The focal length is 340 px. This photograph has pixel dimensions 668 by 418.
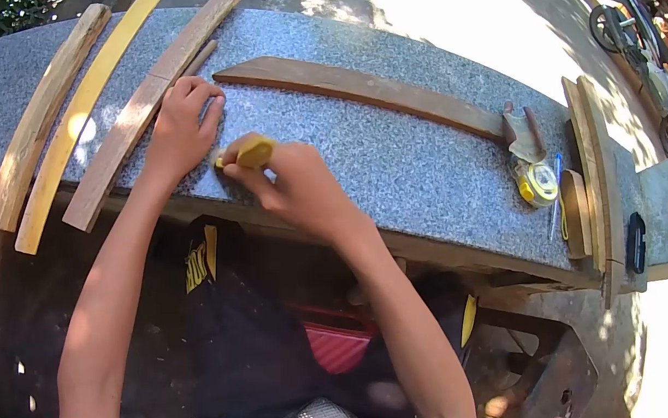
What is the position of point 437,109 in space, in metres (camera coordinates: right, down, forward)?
(0.138, -0.131, 0.412)

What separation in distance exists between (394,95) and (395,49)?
0.337ft

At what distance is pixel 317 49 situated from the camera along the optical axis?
16.73 inches

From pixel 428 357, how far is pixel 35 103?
56.3 centimetres

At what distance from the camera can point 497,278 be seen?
999mm

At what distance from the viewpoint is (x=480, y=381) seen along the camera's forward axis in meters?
1.031

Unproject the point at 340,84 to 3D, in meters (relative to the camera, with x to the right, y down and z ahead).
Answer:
(0.013, -0.152, 0.393)

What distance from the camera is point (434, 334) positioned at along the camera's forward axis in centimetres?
26.5

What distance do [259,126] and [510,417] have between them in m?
0.748

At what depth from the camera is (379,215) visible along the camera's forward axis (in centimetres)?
36.9

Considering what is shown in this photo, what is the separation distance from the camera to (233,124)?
0.371 meters

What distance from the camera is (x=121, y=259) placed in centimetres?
23.1

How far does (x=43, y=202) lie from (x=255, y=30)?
0.365 metres

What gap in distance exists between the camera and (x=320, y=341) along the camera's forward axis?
1.561 feet

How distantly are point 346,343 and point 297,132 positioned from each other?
1.019 feet

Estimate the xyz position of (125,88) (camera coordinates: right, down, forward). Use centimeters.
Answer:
(-26.3, -17.1, 36.2)

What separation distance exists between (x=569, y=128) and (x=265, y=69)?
0.536 m

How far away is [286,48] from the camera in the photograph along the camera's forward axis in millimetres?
416
